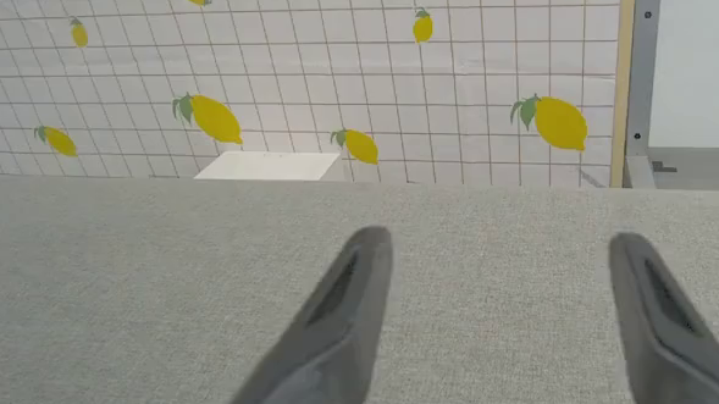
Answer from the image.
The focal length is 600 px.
Estimate how far from the lens the spot at pixel [1, 381] is. In m, please.
Answer: 0.340 m.
Which sits in front relative to the camera, the spot at pixel [469, 54] or the spot at pixel [641, 278]?
Answer: The spot at pixel [641, 278].
How far away does the spot at pixel [20, 221] sit from the point where this was shot in m?
Answer: 0.512 m.
camera to the spot at pixel [180, 287] distance pls
In m, please.
Answer: 0.386 m.
The spot at pixel [180, 287] is how far from the spot at pixel [1, 381] in m?
Answer: 0.095 m.
